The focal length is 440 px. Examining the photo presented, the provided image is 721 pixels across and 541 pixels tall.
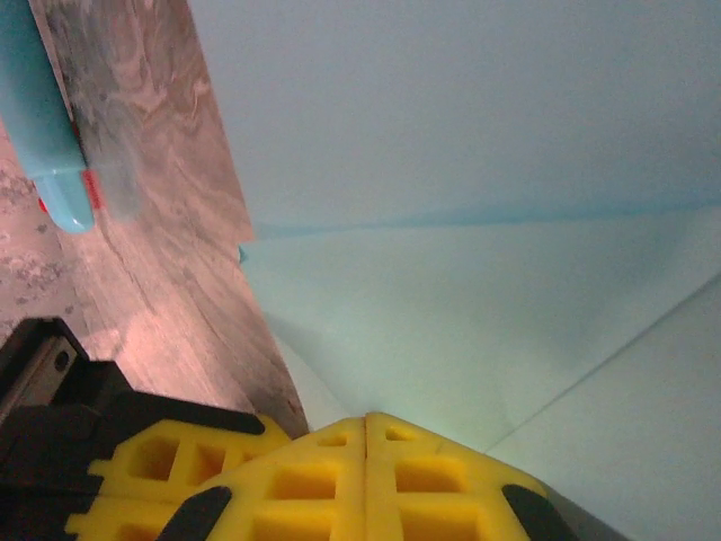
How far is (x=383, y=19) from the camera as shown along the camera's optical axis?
2.46 inches

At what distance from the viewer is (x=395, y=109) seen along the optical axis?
0.07 m

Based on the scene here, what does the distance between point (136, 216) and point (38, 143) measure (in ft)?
0.31

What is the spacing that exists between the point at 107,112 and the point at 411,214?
0.610ft

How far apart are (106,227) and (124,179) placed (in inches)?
3.48

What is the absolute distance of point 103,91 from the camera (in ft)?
0.63

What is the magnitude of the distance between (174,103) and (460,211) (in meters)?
0.11

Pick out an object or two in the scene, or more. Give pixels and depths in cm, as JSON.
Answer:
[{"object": "paper", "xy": [473, 169], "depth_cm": 5.8}]

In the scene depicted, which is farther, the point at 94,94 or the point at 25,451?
the point at 94,94

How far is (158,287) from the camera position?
0.701 feet

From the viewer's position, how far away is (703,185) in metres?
0.04

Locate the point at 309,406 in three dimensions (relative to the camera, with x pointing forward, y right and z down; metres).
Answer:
(0.115, -0.014, 0.035)

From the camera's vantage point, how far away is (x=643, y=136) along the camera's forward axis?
0.04 m

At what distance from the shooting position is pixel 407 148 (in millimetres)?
66

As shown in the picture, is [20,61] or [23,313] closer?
[20,61]

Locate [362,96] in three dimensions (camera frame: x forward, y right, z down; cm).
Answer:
(7.0, 0.0, -2.8)

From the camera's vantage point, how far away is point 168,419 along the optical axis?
4.35 inches

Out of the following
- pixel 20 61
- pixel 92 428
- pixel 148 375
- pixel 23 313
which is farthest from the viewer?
pixel 23 313
